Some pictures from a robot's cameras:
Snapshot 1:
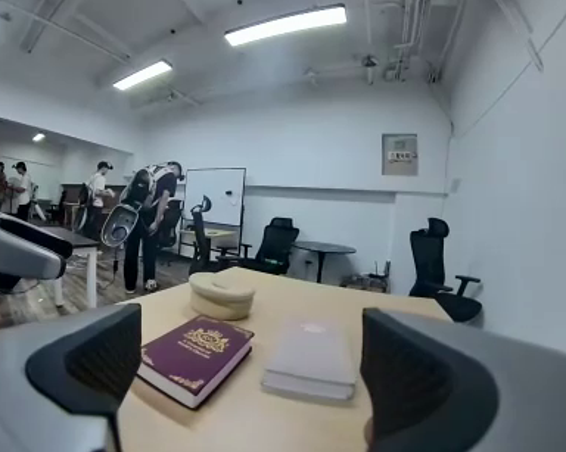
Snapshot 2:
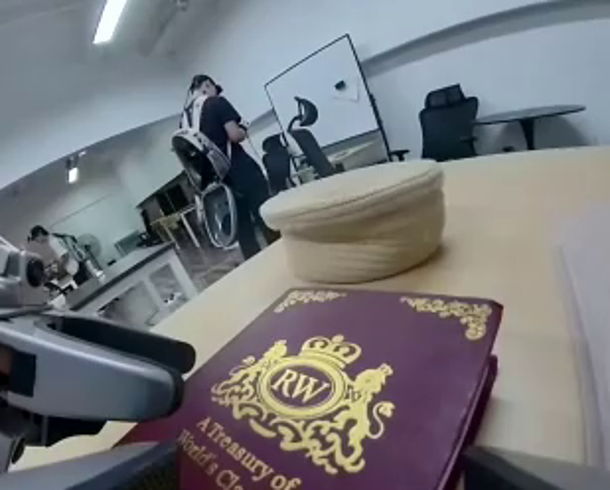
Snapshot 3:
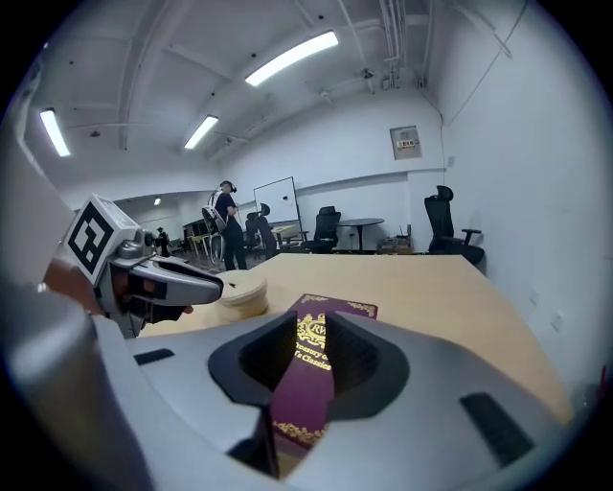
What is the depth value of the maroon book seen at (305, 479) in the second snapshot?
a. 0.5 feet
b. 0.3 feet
b.
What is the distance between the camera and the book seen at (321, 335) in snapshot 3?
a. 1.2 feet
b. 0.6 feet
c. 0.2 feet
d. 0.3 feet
b.
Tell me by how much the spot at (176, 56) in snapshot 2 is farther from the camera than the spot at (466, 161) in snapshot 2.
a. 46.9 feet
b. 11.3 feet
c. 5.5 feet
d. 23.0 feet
b.
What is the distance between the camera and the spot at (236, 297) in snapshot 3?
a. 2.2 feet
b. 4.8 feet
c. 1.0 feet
c.
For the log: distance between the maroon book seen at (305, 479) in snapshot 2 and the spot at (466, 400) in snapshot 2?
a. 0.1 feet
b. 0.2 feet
b.
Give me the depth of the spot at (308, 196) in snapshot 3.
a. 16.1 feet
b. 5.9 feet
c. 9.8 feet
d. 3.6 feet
c.
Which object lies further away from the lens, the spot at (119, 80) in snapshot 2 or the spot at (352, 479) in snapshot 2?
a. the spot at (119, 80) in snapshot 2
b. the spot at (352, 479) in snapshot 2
a.
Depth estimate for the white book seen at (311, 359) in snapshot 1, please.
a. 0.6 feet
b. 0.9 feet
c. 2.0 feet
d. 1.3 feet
d.
